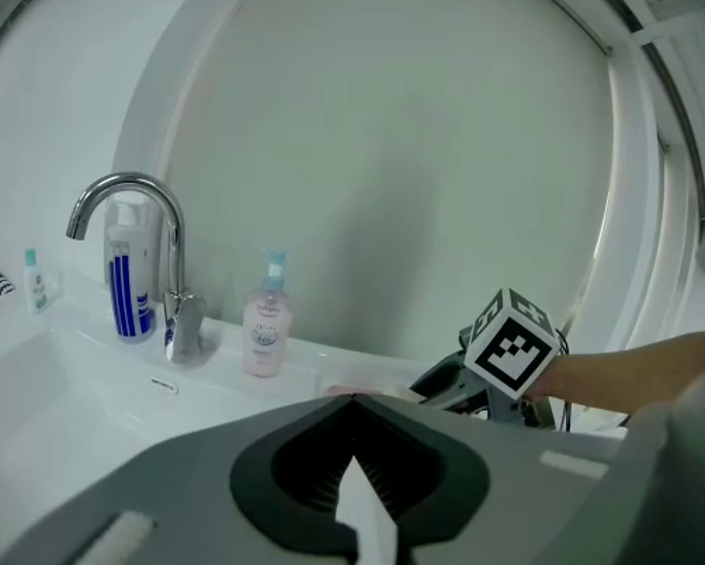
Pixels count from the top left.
> What's the as-the-crow-flies distance from the spot at (242, 413) to the spot at (311, 267)?
1. 34 centimetres
2. 23 centimetres
1
> Tell me the distance from the camera to the spot at (424, 277).
1. 55 centimetres
2. 93 centimetres
1
> Say how much deeper the spot at (311, 267) sits than the spot at (242, 413).
1. 52 centimetres
2. 26 centimetres
2
> How far does the spot at (450, 286) lie from the point of view of this shot?
1. 56 centimetres
2. 89 centimetres
1
